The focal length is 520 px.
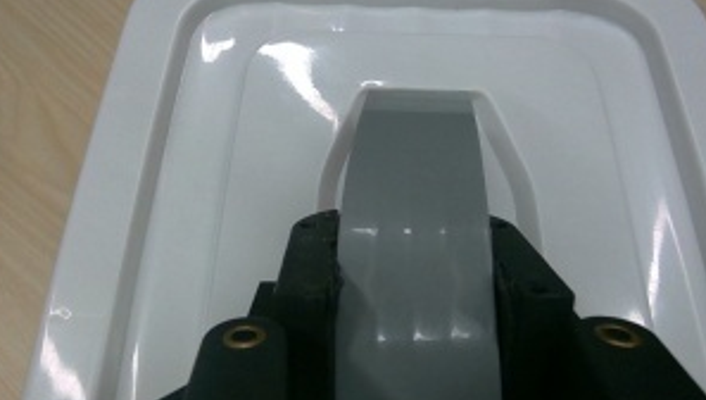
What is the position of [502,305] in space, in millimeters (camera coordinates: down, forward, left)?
(16, 78, -23)

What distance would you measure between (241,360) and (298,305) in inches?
0.47

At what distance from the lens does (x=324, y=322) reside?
7.4 centimetres

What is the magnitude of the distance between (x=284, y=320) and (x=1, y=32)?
341 millimetres

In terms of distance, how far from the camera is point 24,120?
0.957ft

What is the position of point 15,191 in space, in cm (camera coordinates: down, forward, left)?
(-0.4, 27.3, 17.9)

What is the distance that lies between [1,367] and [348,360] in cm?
23.3

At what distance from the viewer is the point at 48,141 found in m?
0.29

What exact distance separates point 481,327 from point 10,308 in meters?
0.25

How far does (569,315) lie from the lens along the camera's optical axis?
0.243 ft

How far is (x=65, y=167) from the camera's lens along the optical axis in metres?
0.28

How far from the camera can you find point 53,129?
0.29 metres

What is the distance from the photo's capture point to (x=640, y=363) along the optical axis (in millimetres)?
64

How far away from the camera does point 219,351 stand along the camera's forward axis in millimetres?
66
